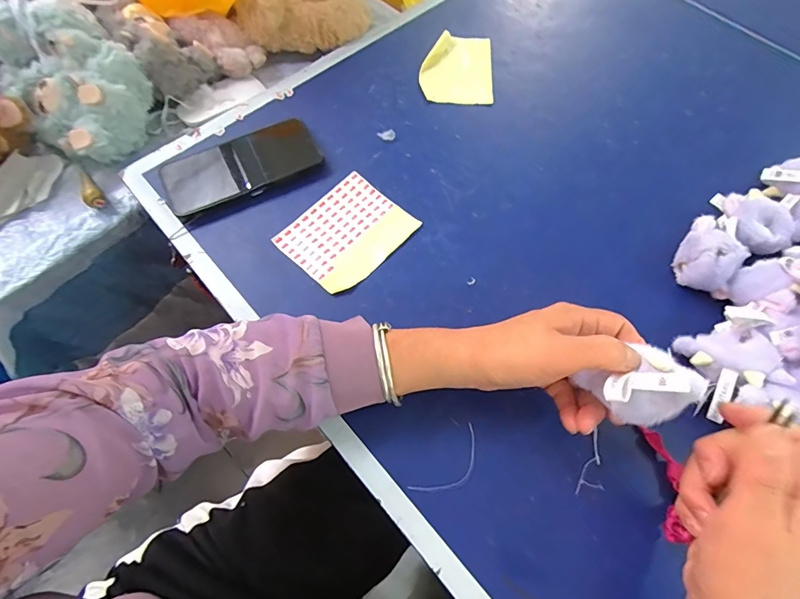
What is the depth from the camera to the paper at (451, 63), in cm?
53.2
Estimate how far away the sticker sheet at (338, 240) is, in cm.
42.9
